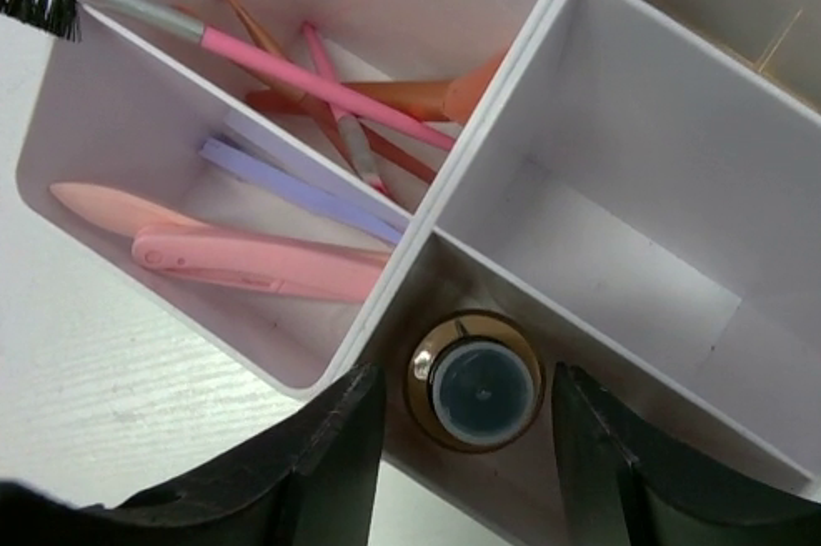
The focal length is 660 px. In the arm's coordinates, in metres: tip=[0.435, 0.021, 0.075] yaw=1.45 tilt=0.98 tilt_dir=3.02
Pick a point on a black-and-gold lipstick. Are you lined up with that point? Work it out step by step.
Black-and-gold lipstick: pixel (472, 378)
Going straight down, the gripper lands at: (465, 378)
Gap right in the image ≈ 0.002 m
Gap up in the image ≈ 0.000 m
Image right, in the arm's axes = (cos(yaw), sin(yaw)) = (cos(1.45), sin(1.45)) = (0.121, 0.993)
Image up, in the arm's axes = (-sin(yaw), cos(yaw)) = (-0.993, 0.121)
Move = gap right × image right + gap up × image up = 0.002 × (0.121, 0.993) + 0.000 × (-0.993, 0.121) = (0.000, 0.002) m
Goal = tip + move = (0.435, 0.021) + (0.000, 0.002) = (0.435, 0.023) m
Distance to move = √(0.000² + 0.002²) = 0.002 m
Lined up (within 0.02 m)? 0.002 < 0.02, so yes
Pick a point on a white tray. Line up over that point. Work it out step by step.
White tray: pixel (497, 140)
Going straight down, the gripper lands at: (465, 378)
Gap right in the image ≈ 0.007 m
Gap up in the image ≈ 0.048 m
Image right, in the arm's axes = (cos(yaw), sin(yaw)) = (cos(1.45), sin(1.45)) = (0.121, 0.993)
Image up, in the arm's axes = (-sin(yaw), cos(yaw)) = (-0.993, 0.121)
Move = gap right × image right + gap up × image up = 0.007 × (0.121, 0.993) + 0.048 × (-0.993, 0.121) = (-0.047, 0.013) m
Goal = tip + move = (0.435, 0.021) + (-0.047, 0.013) = (0.388, 0.034) m
Distance to move = √((-0.047)² + 0.013²) = 0.049 m
Lined up before the move (within 0.02 m)? 0.049 ≥ 0.02, so no
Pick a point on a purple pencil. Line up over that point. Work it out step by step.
Purple pencil: pixel (297, 190)
Going straight down, the gripper lands at: (465, 378)
Gap right in the image ≈ -0.048 m
Gap up in the image ≈ 0.053 m
Image right, in the arm's axes = (cos(yaw), sin(yaw)) = (cos(1.45), sin(1.45)) = (0.121, 0.993)
Image up, in the arm's axes = (-sin(yaw), cos(yaw)) = (-0.993, 0.121)
Move = gap right × image right + gap up × image up = -0.048 × (0.121, 0.993) + 0.053 × (-0.993, 0.121) = (-0.058, -0.041) m
Goal = tip + move = (0.435, 0.021) + (-0.058, -0.041) = (0.377, -0.020) m
Distance to move = √((-0.058)² + (-0.041)²) = 0.071 m
Lined up before the move (within 0.02 m)? 0.071 ≥ 0.02, so no
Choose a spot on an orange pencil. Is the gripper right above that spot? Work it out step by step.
Orange pencil: pixel (438, 94)
Going straight down, the gripper lands at: (465, 378)
Gap right in the image ≈ -0.007 m
Gap up in the image ≈ 0.074 m
Image right, in the arm's axes = (cos(yaw), sin(yaw)) = (cos(1.45), sin(1.45)) = (0.121, 0.993)
Image up, in the arm's axes = (-sin(yaw), cos(yaw)) = (-0.993, 0.121)
Move = gap right × image right + gap up × image up = -0.007 × (0.121, 0.993) + 0.074 × (-0.993, 0.121) = (-0.074, 0.002) m
Goal = tip + move = (0.435, 0.021) + (-0.074, 0.002) = (0.361, 0.023) m
Distance to move = √((-0.074)² + 0.002²) = 0.074 m
Lined up (within 0.02 m)? 0.074 ≥ 0.02, so no
